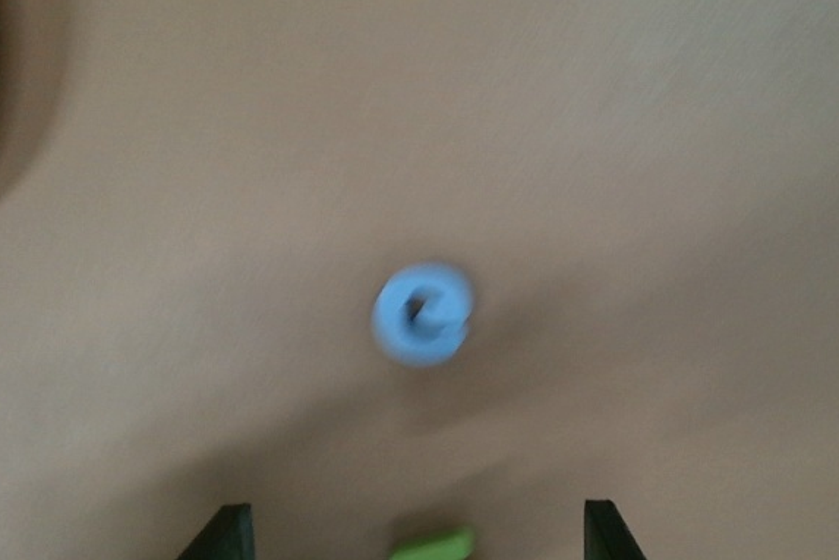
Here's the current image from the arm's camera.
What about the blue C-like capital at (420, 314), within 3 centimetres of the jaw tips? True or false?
false
